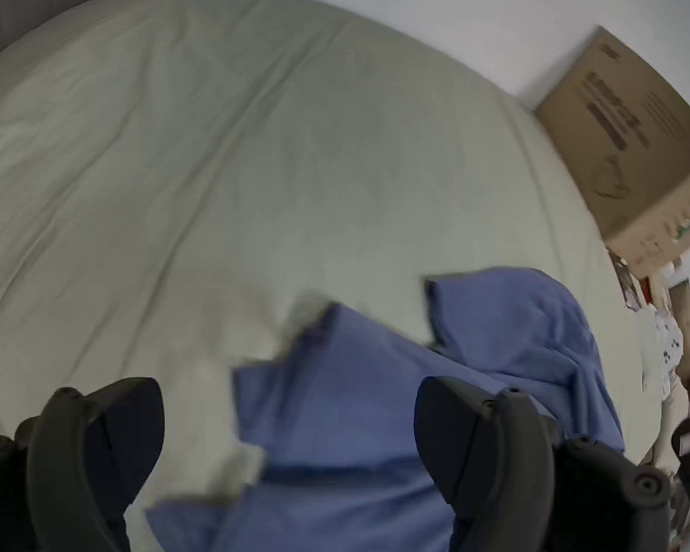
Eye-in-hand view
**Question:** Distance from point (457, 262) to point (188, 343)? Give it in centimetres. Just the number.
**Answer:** 26.0

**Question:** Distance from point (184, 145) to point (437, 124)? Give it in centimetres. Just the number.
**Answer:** 38.3

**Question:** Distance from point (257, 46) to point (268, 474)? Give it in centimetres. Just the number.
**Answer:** 52.2

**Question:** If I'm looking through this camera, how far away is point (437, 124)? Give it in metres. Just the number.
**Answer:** 0.425

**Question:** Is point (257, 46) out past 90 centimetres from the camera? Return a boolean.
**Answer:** False

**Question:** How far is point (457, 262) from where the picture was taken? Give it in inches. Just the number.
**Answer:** 11.7

